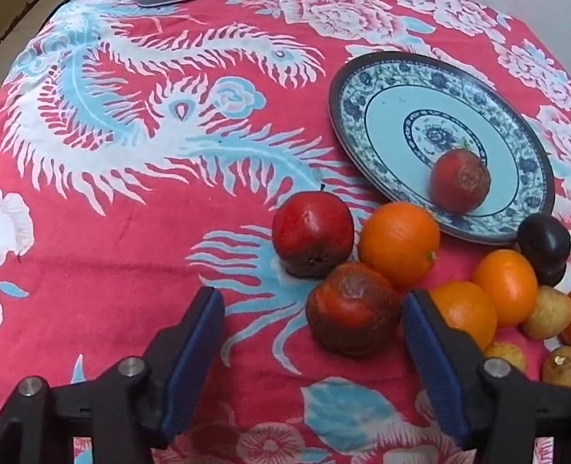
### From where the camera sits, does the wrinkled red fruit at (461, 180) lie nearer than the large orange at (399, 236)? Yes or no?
no

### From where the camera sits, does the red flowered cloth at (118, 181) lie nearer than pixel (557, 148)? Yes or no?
yes

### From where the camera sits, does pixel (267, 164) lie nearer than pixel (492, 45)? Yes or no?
yes

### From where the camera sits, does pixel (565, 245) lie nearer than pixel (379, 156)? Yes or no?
yes

